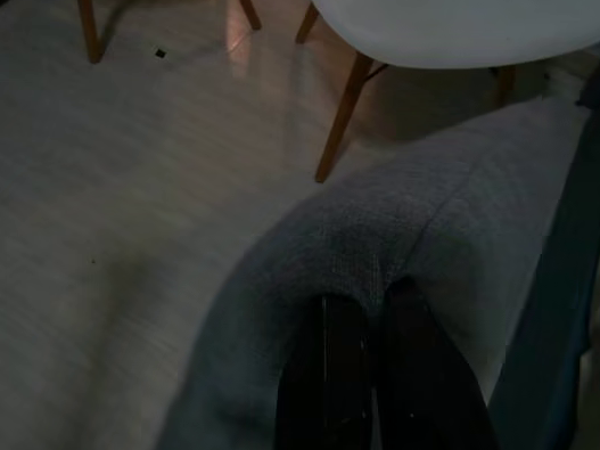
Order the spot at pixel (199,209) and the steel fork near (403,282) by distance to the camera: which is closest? This image doesn't seem to have a steel fork in it.
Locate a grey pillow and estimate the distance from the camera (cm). (414,223), 9.6cm
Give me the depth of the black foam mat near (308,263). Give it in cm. There isn't a black foam mat in this view.
